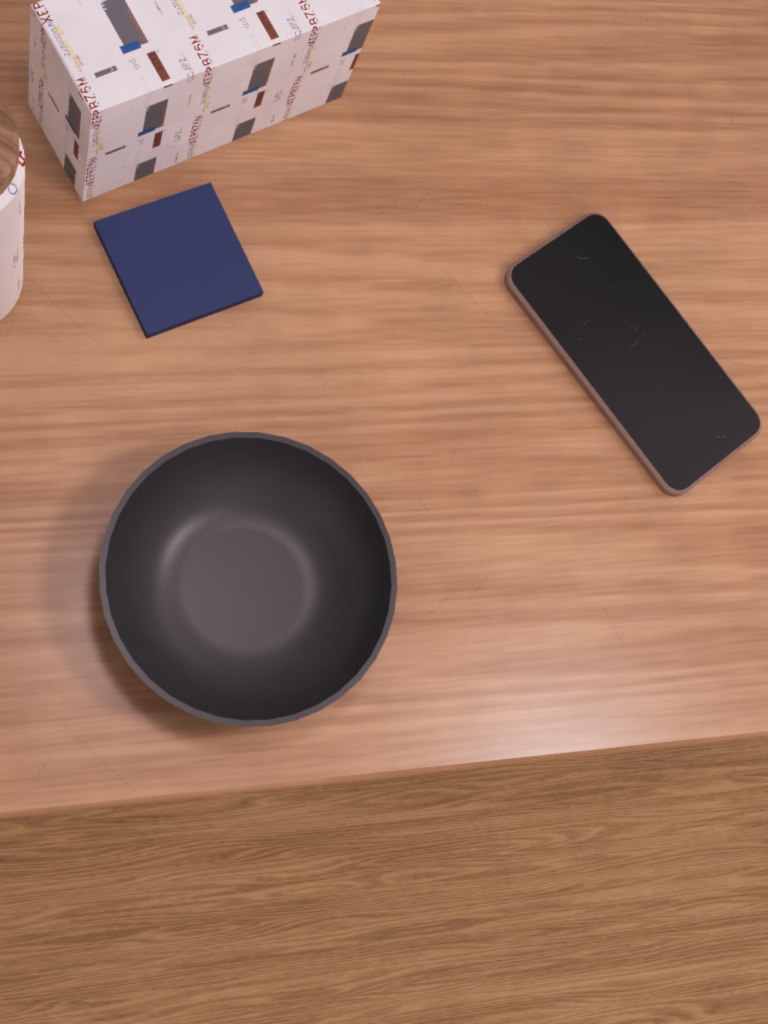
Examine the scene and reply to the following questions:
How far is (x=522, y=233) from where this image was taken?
0.811 meters

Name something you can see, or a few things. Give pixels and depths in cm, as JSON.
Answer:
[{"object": "phone", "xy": [633, 353], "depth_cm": 80.0}, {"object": "bowl", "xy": [248, 579], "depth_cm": 72.0}]

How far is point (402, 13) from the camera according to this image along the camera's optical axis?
82.6cm

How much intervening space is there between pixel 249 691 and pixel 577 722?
0.176m

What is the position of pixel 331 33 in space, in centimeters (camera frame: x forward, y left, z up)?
(71.8, 2.6, 24.0)

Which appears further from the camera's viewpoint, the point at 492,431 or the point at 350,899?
the point at 350,899

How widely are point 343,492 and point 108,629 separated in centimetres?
13.4

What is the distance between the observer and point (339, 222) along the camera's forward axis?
30.87 inches

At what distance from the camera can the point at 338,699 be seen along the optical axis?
72.1cm

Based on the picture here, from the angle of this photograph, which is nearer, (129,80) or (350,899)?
(129,80)

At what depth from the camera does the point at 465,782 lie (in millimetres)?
1399

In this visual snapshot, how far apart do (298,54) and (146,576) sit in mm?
272

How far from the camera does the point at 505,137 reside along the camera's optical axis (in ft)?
2.700

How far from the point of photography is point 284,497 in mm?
728

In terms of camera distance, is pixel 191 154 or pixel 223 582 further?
pixel 191 154

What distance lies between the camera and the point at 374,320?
775mm

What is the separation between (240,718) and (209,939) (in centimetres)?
70.2

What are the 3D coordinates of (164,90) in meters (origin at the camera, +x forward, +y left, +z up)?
(0.679, 0.104, 0.200)
